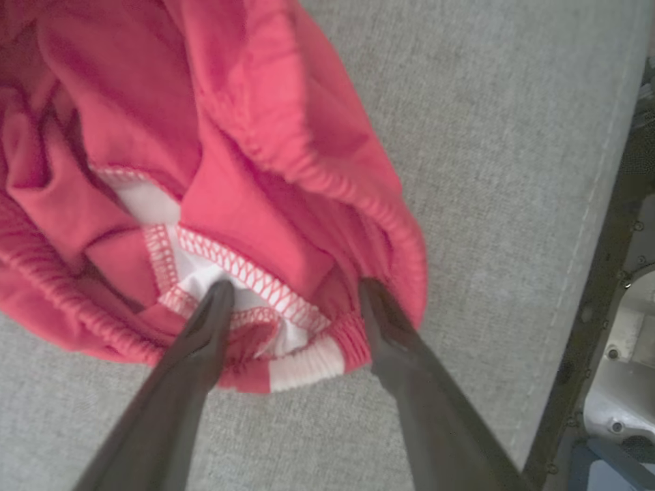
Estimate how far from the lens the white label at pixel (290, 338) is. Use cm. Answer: 9.7
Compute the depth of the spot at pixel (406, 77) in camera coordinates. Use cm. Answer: 10.7
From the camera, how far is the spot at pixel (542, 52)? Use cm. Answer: 11.3
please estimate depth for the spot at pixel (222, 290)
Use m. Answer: 0.092
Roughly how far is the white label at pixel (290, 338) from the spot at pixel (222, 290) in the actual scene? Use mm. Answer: 24
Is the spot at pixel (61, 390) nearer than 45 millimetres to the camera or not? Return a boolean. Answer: false
